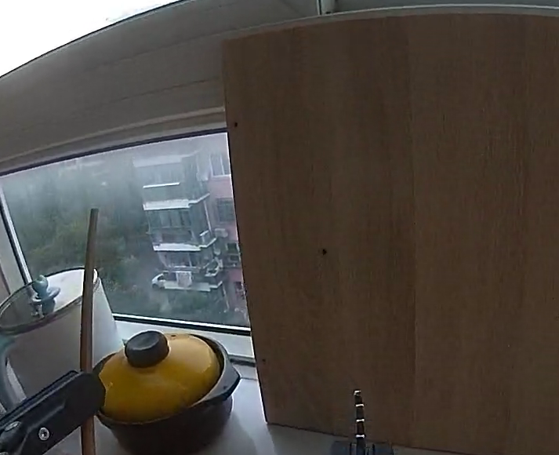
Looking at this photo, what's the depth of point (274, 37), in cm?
41.1 cm
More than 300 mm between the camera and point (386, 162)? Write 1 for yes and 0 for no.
1
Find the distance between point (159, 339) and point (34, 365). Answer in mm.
200 mm
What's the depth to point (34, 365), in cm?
54.8 cm
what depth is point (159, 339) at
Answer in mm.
501 mm
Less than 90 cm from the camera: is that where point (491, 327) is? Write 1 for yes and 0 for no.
1
